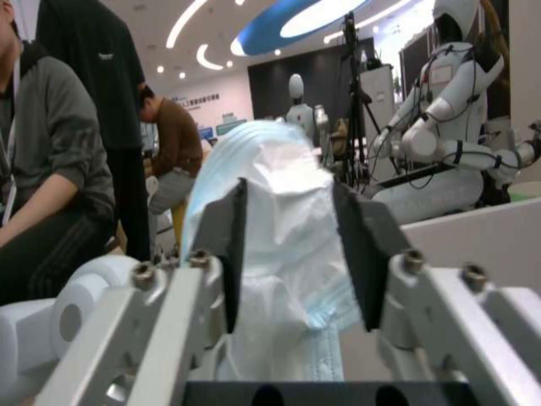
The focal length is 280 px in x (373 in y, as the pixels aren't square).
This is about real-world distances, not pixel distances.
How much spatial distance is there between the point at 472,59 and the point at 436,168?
0.354 metres

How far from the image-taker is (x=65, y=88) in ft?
3.066

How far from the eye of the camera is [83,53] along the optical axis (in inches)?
52.18

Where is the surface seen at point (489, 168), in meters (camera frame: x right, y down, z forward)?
(0.877, -0.109, 1.094)

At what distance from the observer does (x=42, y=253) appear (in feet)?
2.459

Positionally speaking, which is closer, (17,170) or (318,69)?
(17,170)

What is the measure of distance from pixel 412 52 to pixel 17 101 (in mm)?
3852

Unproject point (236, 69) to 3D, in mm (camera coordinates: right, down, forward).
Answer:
(-761, -2226, 6020)

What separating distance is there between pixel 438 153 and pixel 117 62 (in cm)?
157.7

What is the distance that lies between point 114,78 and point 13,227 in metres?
0.818

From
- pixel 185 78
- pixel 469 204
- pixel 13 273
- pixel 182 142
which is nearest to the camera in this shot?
pixel 13 273

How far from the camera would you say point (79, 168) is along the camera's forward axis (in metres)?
0.947

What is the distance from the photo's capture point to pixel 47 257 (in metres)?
0.753

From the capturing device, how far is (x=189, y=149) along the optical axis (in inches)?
82.38

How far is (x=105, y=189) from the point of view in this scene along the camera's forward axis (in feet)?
3.427

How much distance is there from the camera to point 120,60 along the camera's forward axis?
144.7 centimetres

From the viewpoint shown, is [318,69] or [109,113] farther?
[318,69]
